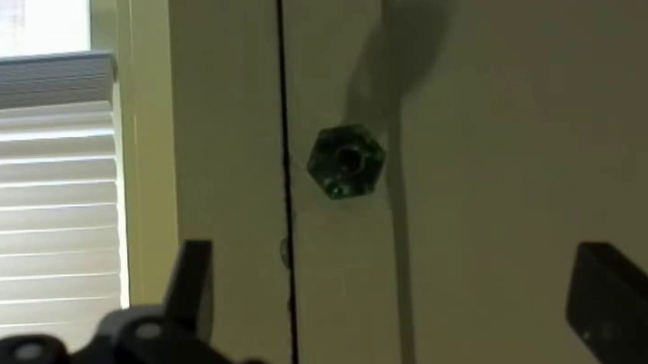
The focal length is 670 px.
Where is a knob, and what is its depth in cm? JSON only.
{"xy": [346, 162], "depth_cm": 25.5}
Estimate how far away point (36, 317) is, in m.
0.61
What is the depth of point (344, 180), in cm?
25.4
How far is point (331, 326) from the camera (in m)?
0.27
